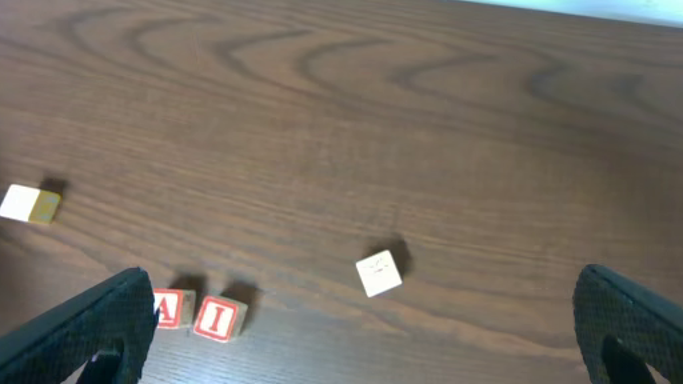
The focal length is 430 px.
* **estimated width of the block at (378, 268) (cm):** 3
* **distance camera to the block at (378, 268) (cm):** 37
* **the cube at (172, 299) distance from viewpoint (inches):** 14
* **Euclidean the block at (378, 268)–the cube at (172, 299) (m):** 0.18
